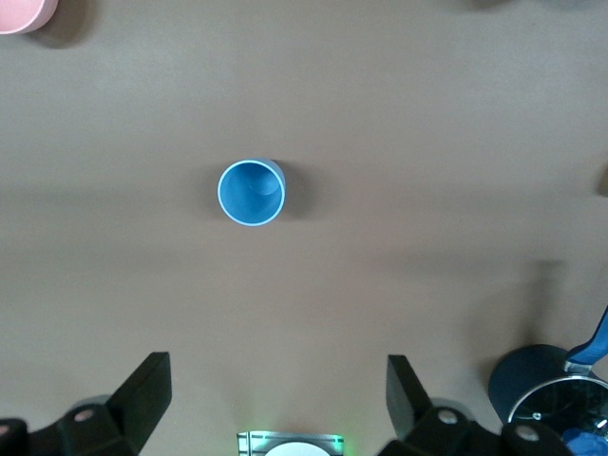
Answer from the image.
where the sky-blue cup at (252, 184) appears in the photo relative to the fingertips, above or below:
above
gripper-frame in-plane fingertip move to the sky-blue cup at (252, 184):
left by 6.3cm, up by 8.1cm
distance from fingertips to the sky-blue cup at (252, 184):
38.8cm
